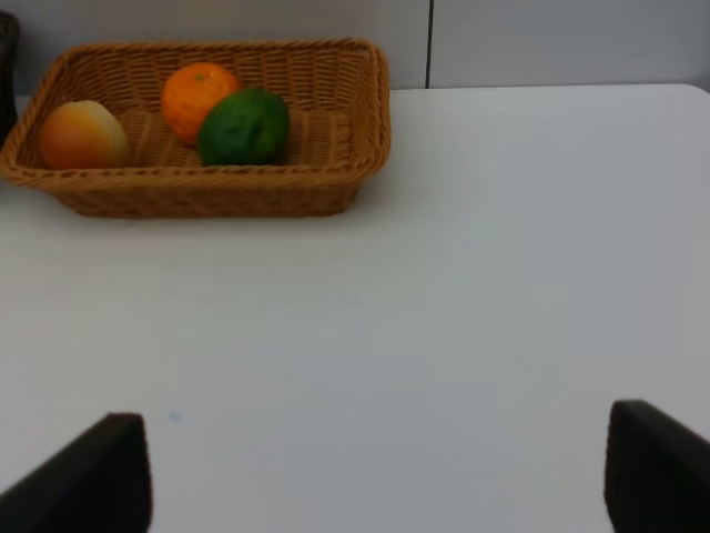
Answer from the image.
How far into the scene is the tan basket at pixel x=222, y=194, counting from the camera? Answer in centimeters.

51.9 cm

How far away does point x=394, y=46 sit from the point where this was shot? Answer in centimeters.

64.9 cm

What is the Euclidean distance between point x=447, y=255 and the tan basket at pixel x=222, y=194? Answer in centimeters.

17.9 cm

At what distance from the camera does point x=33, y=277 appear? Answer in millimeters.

518 mm

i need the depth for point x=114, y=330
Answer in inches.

18.9 in

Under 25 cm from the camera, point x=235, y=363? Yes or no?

no

